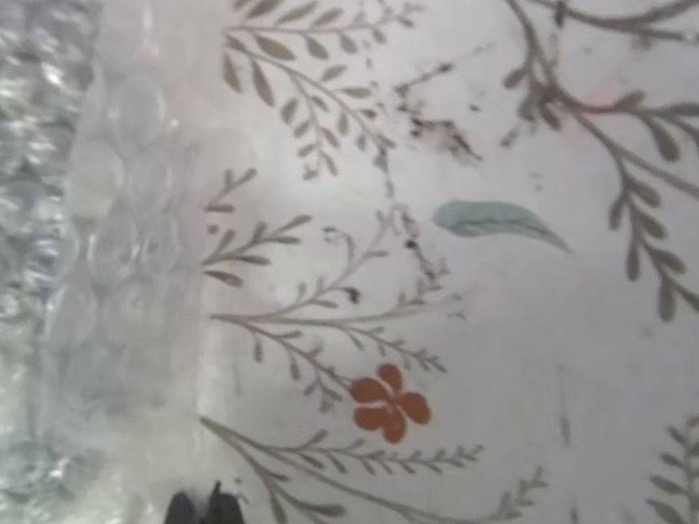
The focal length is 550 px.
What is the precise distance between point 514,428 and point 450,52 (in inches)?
2.75

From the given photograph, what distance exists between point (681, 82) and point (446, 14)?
4.4 centimetres

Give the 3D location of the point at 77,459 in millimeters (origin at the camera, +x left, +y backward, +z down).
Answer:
(57, -108, 39)

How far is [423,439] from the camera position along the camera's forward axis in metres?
0.118

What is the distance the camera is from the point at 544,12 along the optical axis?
119 mm

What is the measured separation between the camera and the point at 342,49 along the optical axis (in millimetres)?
115

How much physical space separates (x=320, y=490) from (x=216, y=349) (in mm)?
33

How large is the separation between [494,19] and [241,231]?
0.210 feet

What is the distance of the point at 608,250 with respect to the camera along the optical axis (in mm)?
121

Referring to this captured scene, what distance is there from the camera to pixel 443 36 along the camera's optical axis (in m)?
0.117

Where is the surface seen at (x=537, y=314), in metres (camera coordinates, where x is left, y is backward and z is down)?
(-0.034, -0.120, 0.009)

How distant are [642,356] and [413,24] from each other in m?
0.073

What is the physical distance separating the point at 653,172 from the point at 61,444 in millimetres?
127

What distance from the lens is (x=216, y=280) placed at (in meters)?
0.113

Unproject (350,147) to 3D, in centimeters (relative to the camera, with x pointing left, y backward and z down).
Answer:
(0.1, -11.5, -2.2)

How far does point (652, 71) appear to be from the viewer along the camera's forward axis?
12.1 cm

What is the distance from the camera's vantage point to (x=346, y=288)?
0.380 feet

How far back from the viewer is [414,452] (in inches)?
4.64
